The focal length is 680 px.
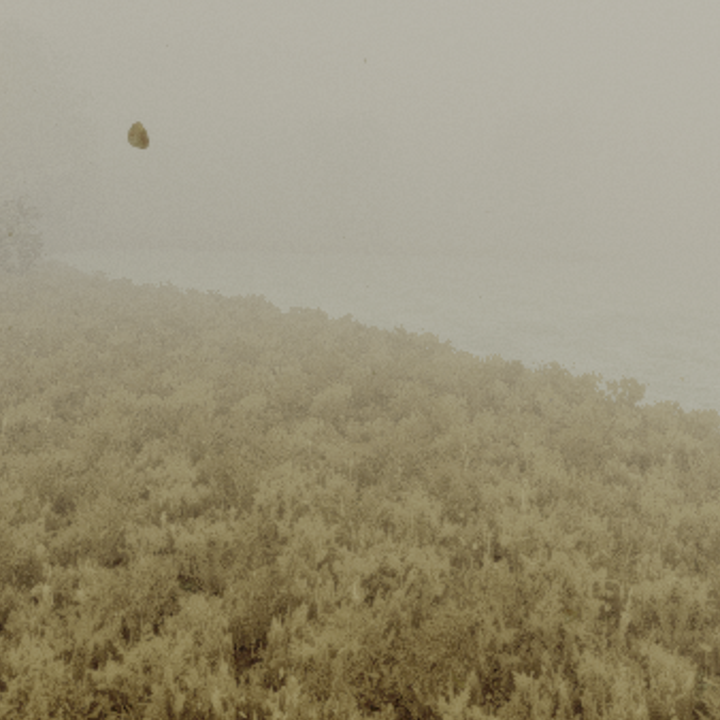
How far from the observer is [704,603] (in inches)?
205

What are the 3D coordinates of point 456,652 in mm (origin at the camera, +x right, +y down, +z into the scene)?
(683, 1913, 5003)

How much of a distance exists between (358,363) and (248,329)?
14.9 ft

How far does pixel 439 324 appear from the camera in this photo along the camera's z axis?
72.0 feet

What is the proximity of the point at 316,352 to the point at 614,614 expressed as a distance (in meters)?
8.87

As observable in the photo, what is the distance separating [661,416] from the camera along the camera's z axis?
989 centimetres

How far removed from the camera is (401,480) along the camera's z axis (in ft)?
27.7

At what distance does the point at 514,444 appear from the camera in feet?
31.6

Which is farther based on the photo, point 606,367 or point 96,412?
point 606,367

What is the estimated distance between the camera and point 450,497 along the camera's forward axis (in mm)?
7485

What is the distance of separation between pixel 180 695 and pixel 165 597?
1269mm

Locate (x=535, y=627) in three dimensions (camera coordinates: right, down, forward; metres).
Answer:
(1.25, 1.80, 5.07)

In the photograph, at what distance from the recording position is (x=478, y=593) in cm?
523

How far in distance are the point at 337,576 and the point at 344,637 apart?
1436 mm

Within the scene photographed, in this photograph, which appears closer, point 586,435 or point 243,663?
point 243,663

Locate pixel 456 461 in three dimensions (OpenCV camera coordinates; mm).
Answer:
(1086, 1044, 7691)

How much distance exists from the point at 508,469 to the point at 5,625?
5.08 metres

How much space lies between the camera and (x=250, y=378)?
1144cm

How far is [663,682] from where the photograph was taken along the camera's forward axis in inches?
181

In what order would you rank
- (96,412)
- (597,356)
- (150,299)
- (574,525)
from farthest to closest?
1. (150,299)
2. (597,356)
3. (96,412)
4. (574,525)

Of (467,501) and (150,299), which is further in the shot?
(150,299)

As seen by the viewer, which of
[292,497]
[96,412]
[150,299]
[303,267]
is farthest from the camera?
[303,267]
